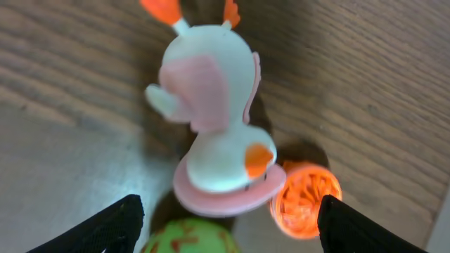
Tap the pink-and-white duck-like toy on its side nearest the orange disc. Does it scoot right or left as the camera sees it?

Left.

If you crop this photo a little at a time from the bottom edge, which of the green ball or the pink-and-white duck-like toy gets cut off first?

The green ball.

Looking at a see-through print of this image from behind, is the pink-and-white duck-like toy to the left or right of the orange disc?

Right.

If this image loads line by line from the bottom up, which of the pink-and-white duck-like toy or the orange disc appears on screen first?

The orange disc.

